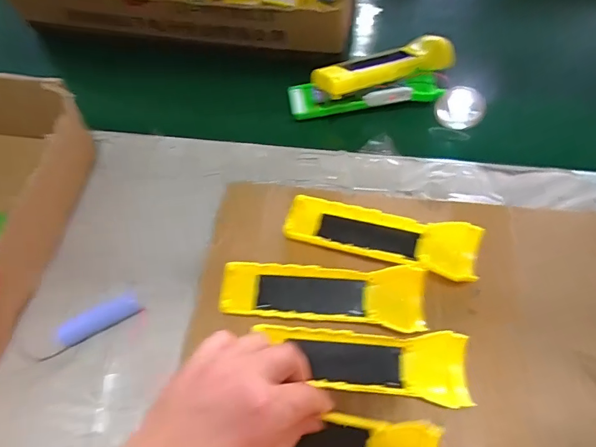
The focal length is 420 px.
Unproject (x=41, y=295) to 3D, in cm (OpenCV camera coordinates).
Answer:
(-22.2, 6.2, 36.2)

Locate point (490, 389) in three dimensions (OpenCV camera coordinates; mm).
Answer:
(147, 127, 319)

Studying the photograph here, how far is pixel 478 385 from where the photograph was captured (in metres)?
0.320

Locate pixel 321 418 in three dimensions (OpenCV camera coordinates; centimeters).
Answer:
(1.6, 13.5, 28.8)

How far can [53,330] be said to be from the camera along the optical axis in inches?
13.79

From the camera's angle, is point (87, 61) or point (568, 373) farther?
point (87, 61)

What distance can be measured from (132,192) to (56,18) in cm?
30.0

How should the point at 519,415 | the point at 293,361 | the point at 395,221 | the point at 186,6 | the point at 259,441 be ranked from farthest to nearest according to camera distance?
the point at 186,6, the point at 395,221, the point at 519,415, the point at 293,361, the point at 259,441

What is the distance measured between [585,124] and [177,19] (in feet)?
5.107

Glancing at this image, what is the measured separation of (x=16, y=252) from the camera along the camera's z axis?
0.340 meters

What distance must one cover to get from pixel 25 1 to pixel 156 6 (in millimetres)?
196

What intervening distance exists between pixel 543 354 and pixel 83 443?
35.9 cm

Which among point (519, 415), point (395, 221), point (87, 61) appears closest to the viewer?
point (519, 415)

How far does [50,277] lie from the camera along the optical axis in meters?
0.369

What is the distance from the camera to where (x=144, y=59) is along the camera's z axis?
22.71 inches

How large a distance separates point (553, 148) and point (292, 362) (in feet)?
5.728

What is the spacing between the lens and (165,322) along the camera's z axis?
13.81 inches

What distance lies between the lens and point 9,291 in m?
0.341

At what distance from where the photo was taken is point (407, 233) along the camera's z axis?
0.372 metres

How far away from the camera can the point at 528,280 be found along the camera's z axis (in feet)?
1.167

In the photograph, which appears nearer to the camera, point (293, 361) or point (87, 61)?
point (293, 361)

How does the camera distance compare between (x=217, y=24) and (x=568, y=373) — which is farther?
(x=217, y=24)

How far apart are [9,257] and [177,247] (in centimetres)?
13.1
